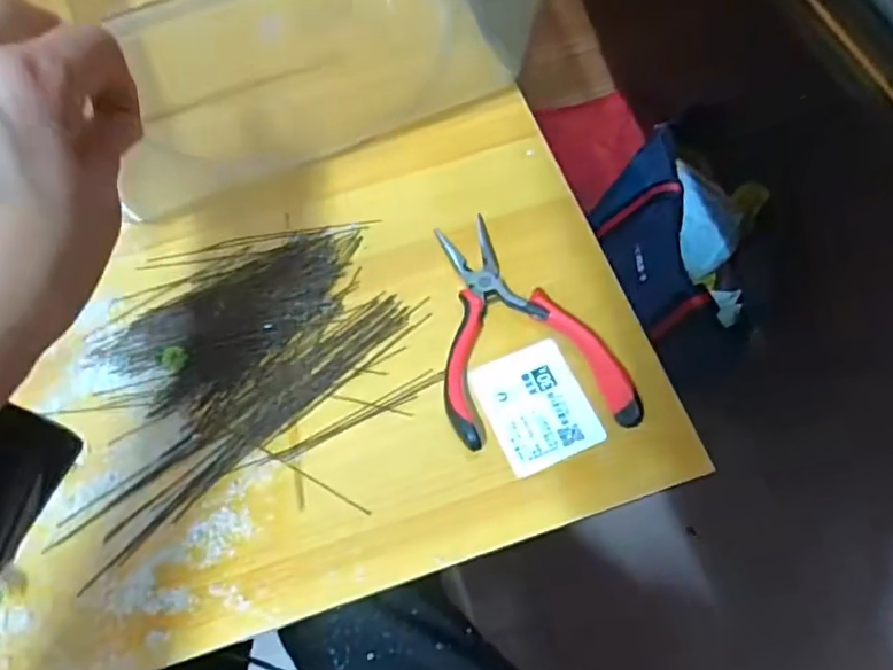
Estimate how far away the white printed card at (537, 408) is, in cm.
32.9
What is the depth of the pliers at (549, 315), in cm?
33.7
